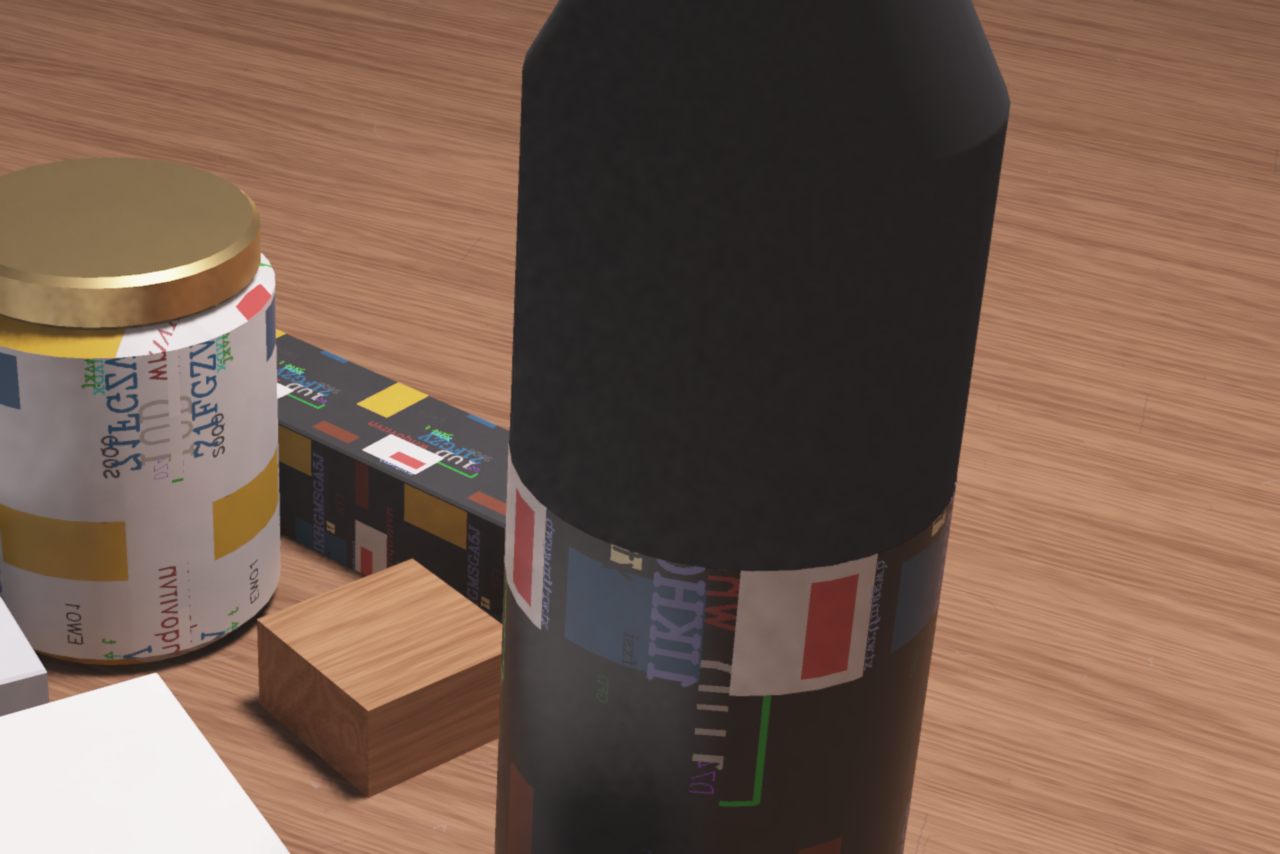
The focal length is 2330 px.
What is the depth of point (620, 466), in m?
0.418
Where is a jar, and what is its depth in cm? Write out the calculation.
Pixel: (135, 409)
Endpoints: (140, 158), (140, 662)
Size in pixels = 662 − 158 = 504 px
Physical size ≈ 14.0 cm
Depth = focal length × physical size ÷ size in pixels = 2330 × 14.0 ÷ 504 = 64.7 cm
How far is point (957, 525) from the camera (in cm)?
74.0
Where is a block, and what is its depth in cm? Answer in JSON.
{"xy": [384, 675], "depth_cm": 60.4}
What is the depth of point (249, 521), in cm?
64.6
